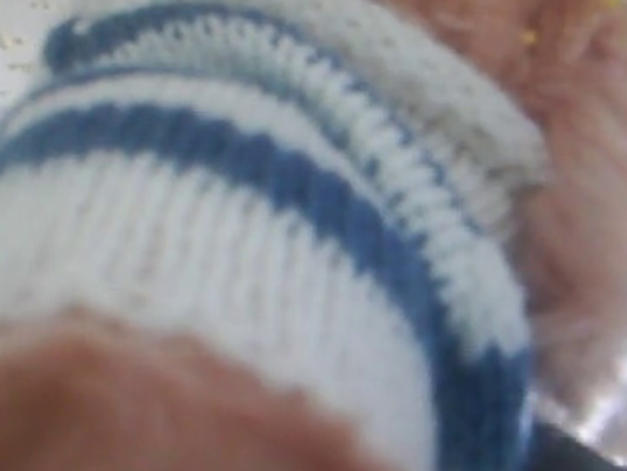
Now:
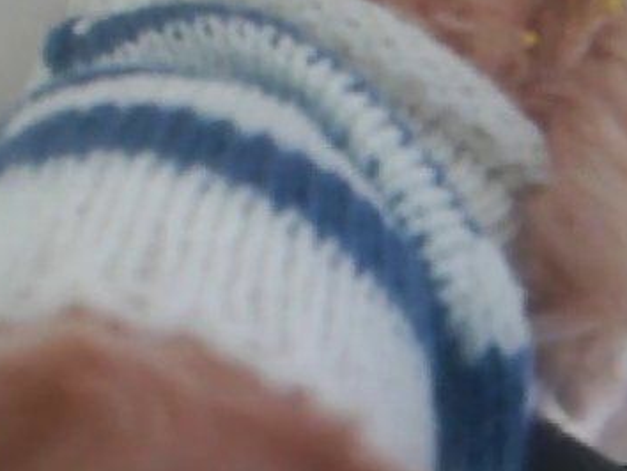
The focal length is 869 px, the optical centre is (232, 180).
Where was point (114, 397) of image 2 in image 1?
moved
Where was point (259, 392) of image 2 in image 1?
moved
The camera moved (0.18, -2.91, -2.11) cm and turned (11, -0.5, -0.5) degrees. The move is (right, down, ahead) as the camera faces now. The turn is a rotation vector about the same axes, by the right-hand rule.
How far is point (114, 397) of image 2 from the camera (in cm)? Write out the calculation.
In image 1: it moved, so can't triangulate
Depth ≈ 6.4 cm
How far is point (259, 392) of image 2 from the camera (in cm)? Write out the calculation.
In image 1: it moved, so can't triangulate
Depth ≈ 6.6 cm
